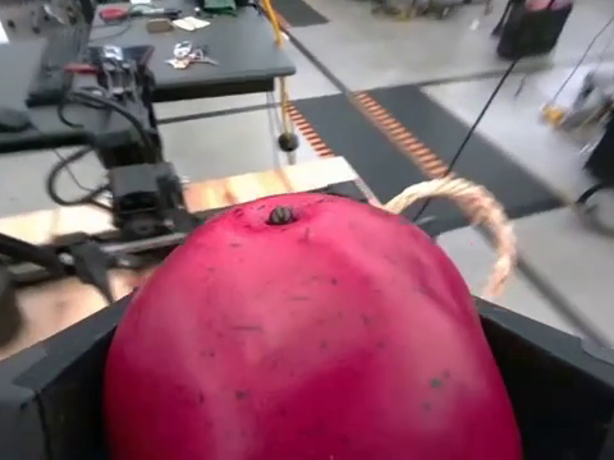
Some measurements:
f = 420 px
Prompt: Find the distance between the surface at (600,150) and the camera. Measure in centimeters.
Response: 227 centimeters.

Prompt: What's the straight distance from the surface at (172,226) over to the surface at (600,150)? Measure in centimeters.
Response: 248 centimeters.

Prompt: Can you tell how far the surface at (585,387) is from the camera? Measure in centimeters.
Response: 7 centimeters.

Prompt: How far is the surface at (104,64) located from the surface at (585,387)? Measure in centimeters.
Response: 70 centimeters.

Prompt: From the camera's point of view, is the surface at (420,368) or the surface at (172,226) farther away?
Response: The surface at (172,226).

Prompt: Say the depth of the surface at (577,404). Measure in centimeters.
Response: 7 centimeters.

Prompt: How far off is the surface at (525,84) from whoever took this picture? Measure in centimeters.
Response: 317 centimeters.

